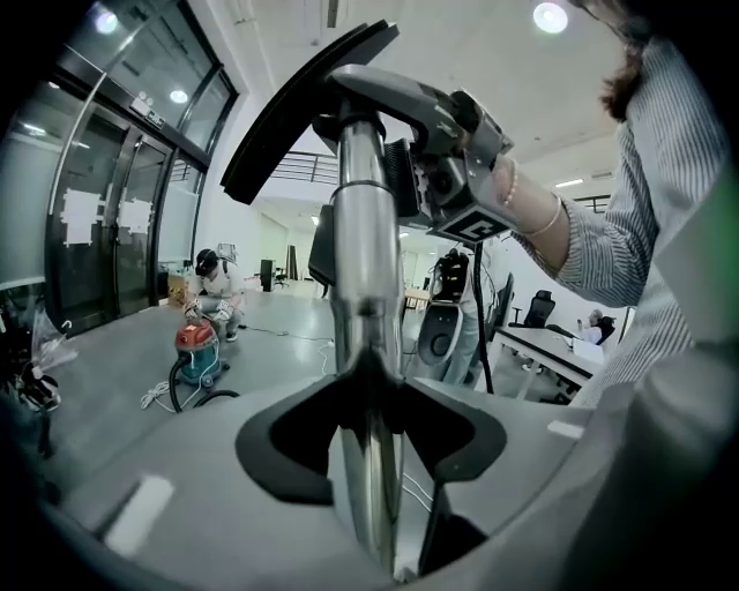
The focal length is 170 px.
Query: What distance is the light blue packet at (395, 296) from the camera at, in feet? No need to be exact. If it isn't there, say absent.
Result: absent
Query: Does the person at (217, 290) fall at a range of less than 3.1 feet from the camera? If it isn't there, say absent.
Result: Nope.
